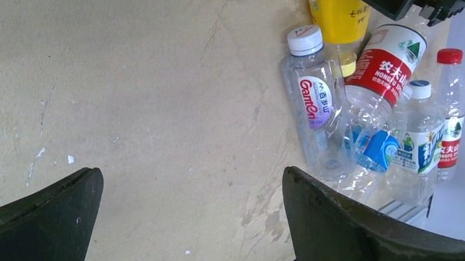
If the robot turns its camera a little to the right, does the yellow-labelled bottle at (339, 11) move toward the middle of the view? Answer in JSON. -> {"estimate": "yes"}
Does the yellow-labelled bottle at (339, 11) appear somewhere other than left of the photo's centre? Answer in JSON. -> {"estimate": "yes"}
